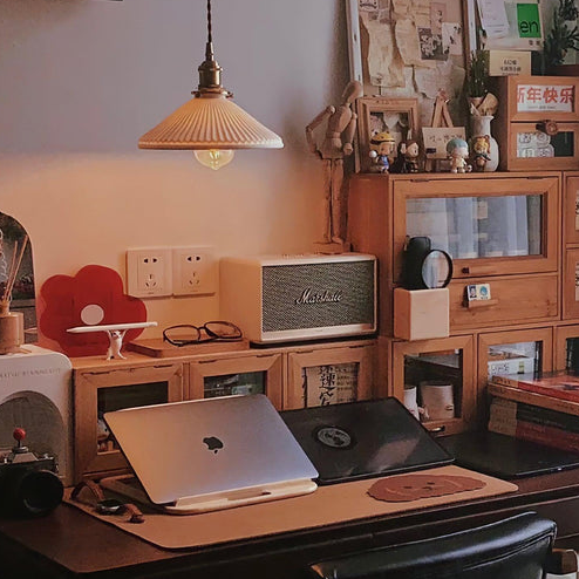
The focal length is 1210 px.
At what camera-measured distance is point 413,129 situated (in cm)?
284

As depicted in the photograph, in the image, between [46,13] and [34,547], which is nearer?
[34,547]

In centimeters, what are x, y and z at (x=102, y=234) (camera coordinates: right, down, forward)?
(-39, -11, 256)

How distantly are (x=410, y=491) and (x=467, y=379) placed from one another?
57 cm

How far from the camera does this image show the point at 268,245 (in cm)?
277

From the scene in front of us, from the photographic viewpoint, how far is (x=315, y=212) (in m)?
2.82

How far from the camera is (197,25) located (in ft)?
8.59

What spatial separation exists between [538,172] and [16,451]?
1383 millimetres

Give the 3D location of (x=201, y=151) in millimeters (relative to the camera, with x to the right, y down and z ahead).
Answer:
(-174, -271, 2392)

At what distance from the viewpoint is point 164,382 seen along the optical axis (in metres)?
2.46

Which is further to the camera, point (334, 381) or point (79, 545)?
point (334, 381)

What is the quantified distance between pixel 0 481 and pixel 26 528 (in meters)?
0.12

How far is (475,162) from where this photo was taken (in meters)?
2.86

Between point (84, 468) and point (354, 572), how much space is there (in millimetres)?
818

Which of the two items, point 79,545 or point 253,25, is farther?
point 253,25

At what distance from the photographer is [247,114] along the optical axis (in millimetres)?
2478

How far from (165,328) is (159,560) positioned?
791 mm

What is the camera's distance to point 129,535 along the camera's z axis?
2055mm

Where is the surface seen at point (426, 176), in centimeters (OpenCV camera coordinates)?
(30, -25, 270)

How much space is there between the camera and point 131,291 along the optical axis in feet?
8.48

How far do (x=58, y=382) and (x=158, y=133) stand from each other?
51cm
